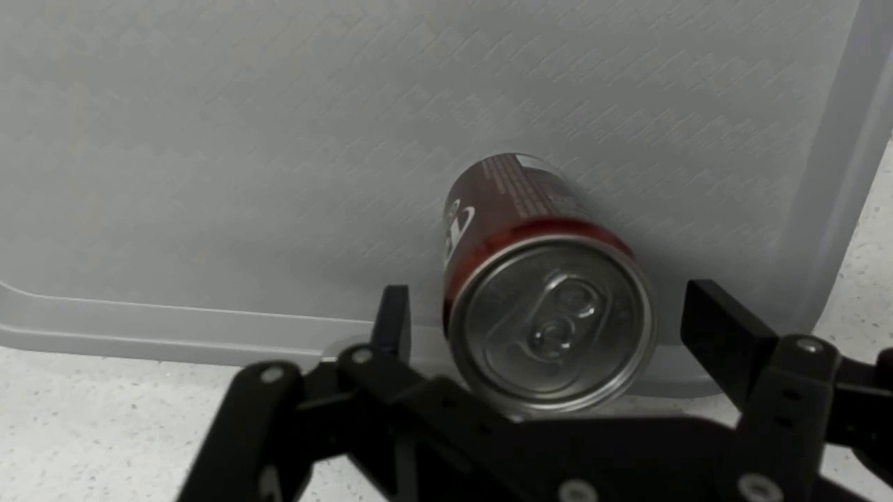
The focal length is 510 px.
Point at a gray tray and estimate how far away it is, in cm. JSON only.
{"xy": [243, 137], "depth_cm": 21.6}
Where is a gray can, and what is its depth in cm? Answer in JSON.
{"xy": [547, 298], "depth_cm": 12.7}
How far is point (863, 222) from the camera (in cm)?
23.5
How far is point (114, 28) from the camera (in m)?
0.202
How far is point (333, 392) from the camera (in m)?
0.109
